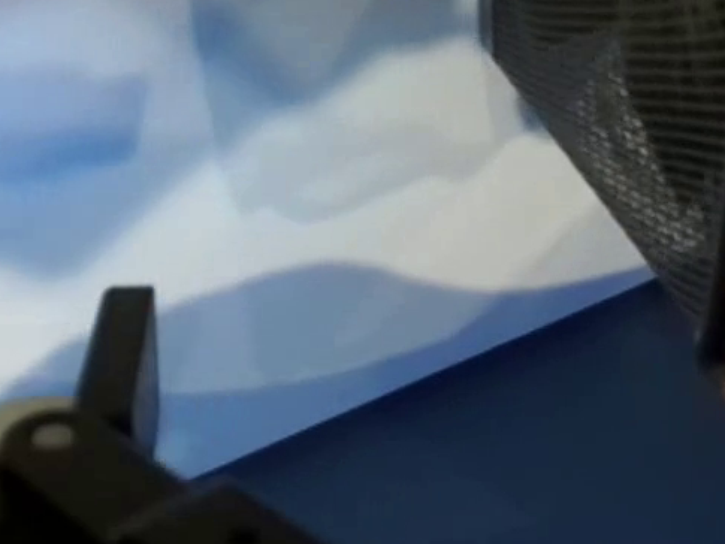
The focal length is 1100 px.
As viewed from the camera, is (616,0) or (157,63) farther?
(157,63)

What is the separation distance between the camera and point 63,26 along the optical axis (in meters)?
0.220

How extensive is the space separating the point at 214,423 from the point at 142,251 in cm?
7.8

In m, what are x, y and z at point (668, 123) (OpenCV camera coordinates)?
(0.054, -0.027, 0.201)

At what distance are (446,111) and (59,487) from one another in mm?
202

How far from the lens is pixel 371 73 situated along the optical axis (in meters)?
0.270

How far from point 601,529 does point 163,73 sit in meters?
0.191

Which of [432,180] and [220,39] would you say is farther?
[432,180]

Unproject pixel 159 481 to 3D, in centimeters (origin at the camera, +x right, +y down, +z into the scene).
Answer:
(-2.0, 2.1, 10.8)

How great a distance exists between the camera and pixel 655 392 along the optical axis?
1.206 feet

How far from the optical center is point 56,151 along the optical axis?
9.44 inches

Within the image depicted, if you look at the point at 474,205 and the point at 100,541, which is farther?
the point at 474,205

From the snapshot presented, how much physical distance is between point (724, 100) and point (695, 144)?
14mm

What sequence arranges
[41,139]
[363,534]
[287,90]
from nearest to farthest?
[41,139] < [287,90] < [363,534]

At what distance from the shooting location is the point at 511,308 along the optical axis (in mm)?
365

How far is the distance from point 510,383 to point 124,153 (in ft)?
0.554

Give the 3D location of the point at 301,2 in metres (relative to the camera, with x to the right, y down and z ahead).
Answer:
(-0.014, -0.061, 0.246)

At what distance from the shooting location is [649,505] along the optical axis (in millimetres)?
342

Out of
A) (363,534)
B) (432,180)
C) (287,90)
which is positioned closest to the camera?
(287,90)

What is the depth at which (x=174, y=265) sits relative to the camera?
0.917 ft

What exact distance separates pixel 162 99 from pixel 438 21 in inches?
2.85

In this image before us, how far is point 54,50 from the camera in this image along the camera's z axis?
0.223 m

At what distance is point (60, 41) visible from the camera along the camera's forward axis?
223mm
